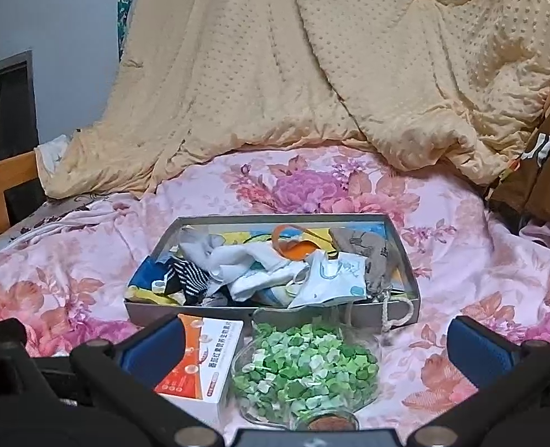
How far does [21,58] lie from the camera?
145.7 cm

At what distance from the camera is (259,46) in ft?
3.107

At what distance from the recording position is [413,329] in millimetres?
457

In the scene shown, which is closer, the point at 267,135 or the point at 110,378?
the point at 110,378

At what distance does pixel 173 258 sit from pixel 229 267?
0.521ft

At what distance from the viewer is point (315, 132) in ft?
2.651

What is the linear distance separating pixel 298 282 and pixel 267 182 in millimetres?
319

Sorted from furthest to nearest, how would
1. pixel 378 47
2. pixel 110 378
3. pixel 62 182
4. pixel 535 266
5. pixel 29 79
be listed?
pixel 29 79 → pixel 378 47 → pixel 62 182 → pixel 535 266 → pixel 110 378

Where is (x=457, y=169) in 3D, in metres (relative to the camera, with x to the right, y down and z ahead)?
(0.335, -0.100, 0.699)

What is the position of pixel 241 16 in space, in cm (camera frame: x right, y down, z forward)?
(-9.4, -52.4, 95.1)

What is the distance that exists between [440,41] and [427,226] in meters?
0.515

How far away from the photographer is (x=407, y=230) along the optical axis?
66.9 centimetres

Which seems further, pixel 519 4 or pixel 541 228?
pixel 519 4

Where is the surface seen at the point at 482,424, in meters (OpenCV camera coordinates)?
(0.034, 0.034, 0.056)

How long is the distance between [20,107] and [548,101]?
1.954 meters

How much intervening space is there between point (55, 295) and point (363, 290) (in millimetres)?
396

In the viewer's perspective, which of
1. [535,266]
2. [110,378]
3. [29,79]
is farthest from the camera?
[29,79]

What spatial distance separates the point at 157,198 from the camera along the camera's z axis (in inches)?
32.47

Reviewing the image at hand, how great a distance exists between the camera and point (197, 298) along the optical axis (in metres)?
0.503

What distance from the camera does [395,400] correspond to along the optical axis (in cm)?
36.4

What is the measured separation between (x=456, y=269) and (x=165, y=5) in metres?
1.138

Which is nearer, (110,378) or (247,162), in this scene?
(110,378)

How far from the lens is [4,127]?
1.646 metres
